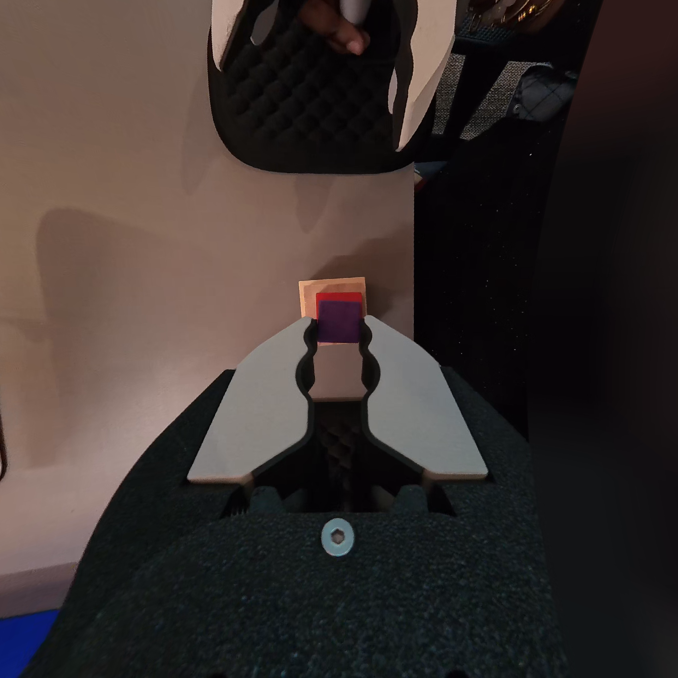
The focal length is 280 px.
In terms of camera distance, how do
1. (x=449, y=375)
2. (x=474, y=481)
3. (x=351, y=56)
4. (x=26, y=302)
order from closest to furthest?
(x=474, y=481)
(x=449, y=375)
(x=351, y=56)
(x=26, y=302)

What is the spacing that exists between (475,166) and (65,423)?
466mm

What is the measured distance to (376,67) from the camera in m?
0.227

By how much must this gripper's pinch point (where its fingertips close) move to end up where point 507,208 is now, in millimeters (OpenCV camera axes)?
(159, -114, 122)

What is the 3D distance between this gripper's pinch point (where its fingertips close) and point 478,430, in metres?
0.086

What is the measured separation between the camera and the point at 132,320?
257mm

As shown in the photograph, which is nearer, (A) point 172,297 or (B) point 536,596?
(B) point 536,596

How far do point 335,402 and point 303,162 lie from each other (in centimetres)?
21.4

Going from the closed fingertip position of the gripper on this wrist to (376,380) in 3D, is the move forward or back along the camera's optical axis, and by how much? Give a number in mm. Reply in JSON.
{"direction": "back", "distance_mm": 53}

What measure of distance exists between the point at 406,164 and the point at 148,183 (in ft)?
0.735

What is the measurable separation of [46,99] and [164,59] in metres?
0.100

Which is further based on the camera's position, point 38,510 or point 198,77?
point 38,510

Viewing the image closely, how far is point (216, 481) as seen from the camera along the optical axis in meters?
0.063

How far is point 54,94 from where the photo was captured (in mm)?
229

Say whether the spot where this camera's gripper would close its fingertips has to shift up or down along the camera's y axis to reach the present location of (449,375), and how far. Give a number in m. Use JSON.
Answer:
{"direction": "down", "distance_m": 0.020}

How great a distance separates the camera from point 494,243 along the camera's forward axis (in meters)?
0.270

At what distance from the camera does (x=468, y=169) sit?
288mm

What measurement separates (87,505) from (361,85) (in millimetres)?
450

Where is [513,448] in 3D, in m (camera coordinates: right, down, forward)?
(0.042, 0.026, 0.068)

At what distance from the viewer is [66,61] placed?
0.745 ft

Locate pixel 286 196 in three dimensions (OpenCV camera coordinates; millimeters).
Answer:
(-46, -126, 253)

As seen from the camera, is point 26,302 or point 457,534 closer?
point 457,534

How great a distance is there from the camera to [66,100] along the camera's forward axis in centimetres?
23.1

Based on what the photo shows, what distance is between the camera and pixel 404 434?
7.2 centimetres

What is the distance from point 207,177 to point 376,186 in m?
0.148

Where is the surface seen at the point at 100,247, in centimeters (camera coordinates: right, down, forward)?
(-20.7, -7.9, 24.7)

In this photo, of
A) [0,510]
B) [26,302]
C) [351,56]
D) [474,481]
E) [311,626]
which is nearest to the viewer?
[311,626]
